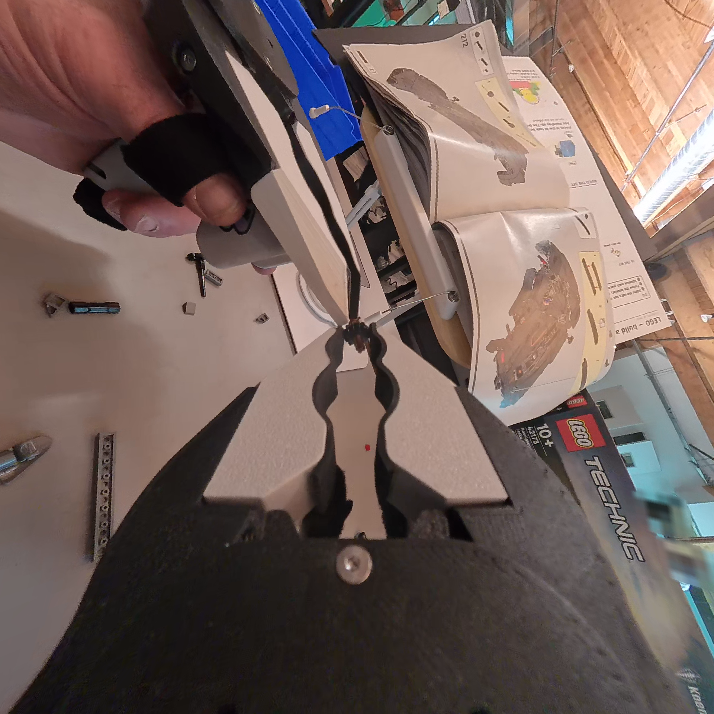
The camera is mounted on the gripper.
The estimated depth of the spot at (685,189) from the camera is one hundred thirty-two inches.
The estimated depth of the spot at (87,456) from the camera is six inches.
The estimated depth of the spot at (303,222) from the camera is five inches.
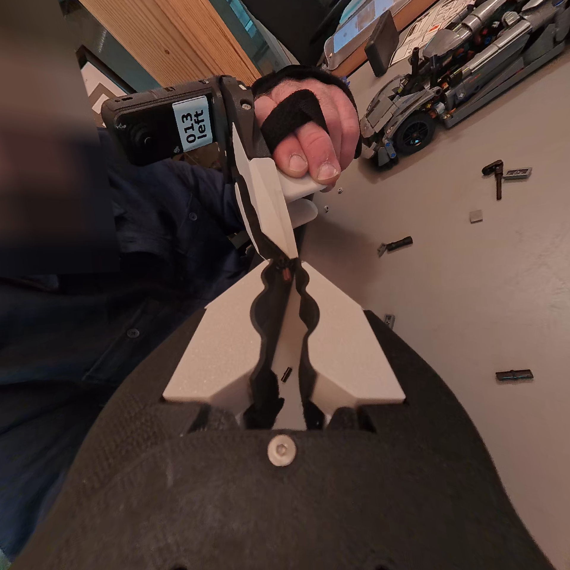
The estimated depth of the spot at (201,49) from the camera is twenty-three inches.
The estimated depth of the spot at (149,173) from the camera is fifteen inches.
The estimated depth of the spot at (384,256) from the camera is ten inches.
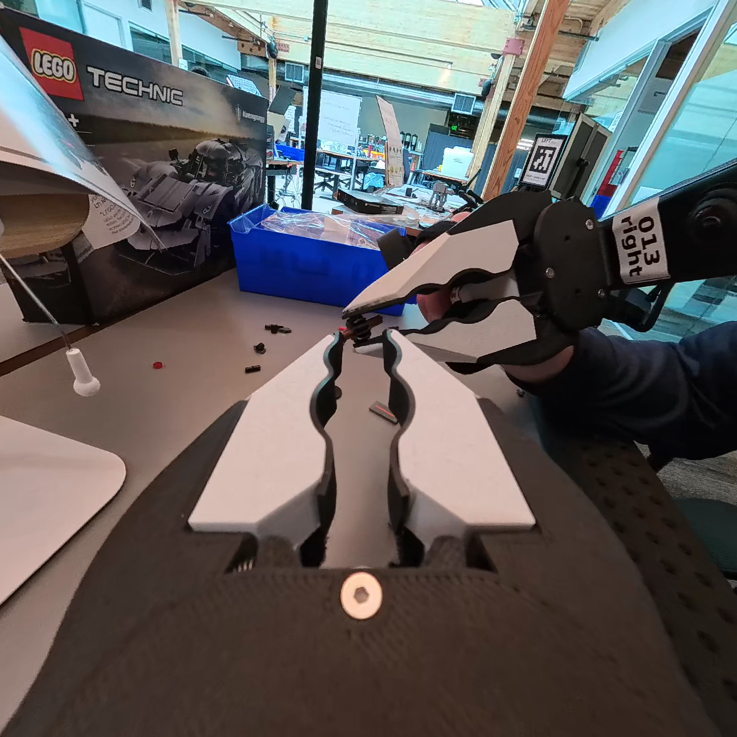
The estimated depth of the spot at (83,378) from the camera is six inches.
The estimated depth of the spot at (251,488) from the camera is three inches.
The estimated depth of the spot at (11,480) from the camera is eight inches.
